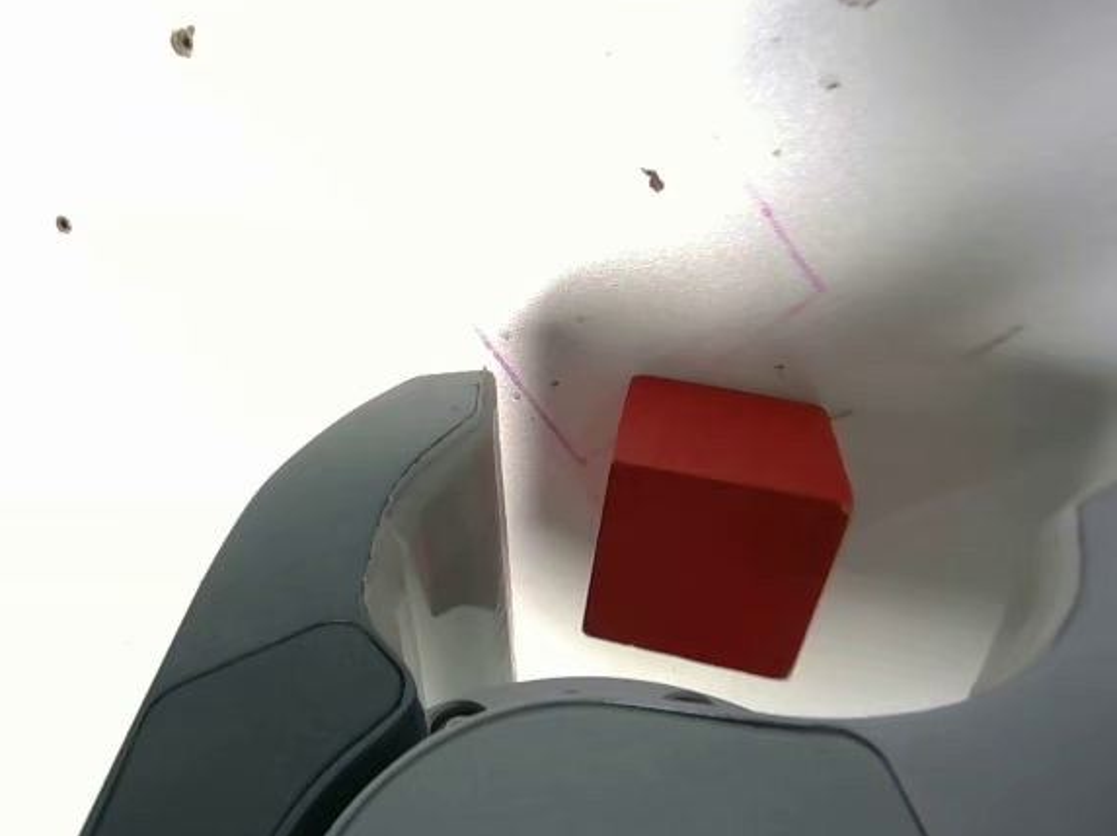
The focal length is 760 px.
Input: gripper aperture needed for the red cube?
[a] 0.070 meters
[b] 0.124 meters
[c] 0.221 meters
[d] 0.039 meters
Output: d
